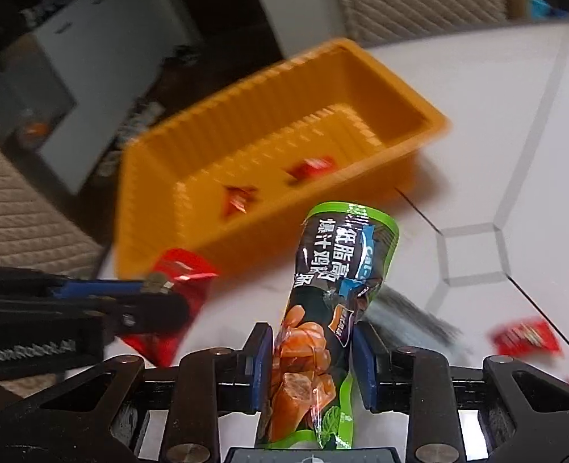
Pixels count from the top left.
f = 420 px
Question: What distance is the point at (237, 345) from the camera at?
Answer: about 31.1 centimetres

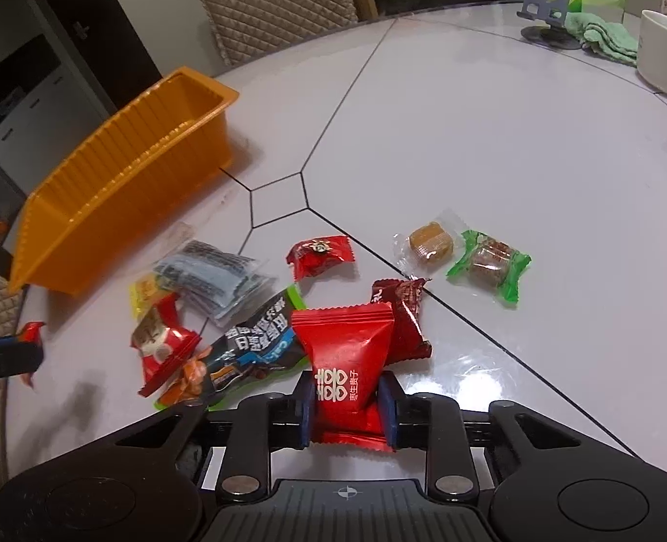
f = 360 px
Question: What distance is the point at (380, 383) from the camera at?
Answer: about 13.0 centimetres

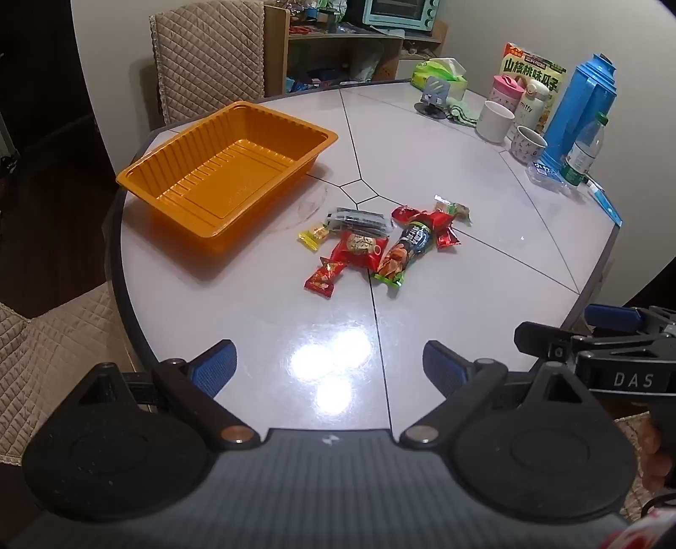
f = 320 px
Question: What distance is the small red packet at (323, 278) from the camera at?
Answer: about 36.4 centimetres

